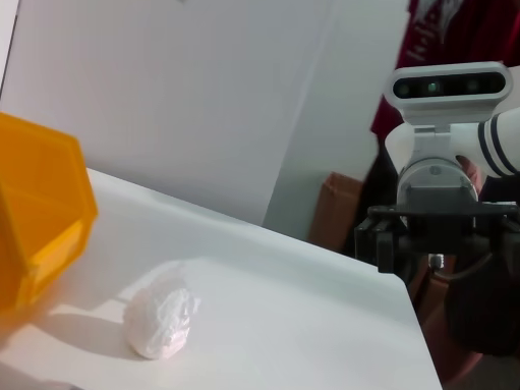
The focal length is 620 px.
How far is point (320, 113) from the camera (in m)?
2.253
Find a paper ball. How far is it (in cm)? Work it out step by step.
Pixel: (160, 319)
Endpoints: (128, 344), (192, 294)
Apparent span = √((192 - 128)² + (344 - 294)²) = 81 px
Actual span ≈ 6.5 cm
Distance = focal length × actual span / apparent span = 620 × 6.5 / 81 = 49.8 cm
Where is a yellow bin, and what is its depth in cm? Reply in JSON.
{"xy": [20, 202], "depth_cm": 53.7}
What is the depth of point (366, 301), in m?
0.708
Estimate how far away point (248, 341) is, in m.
0.542
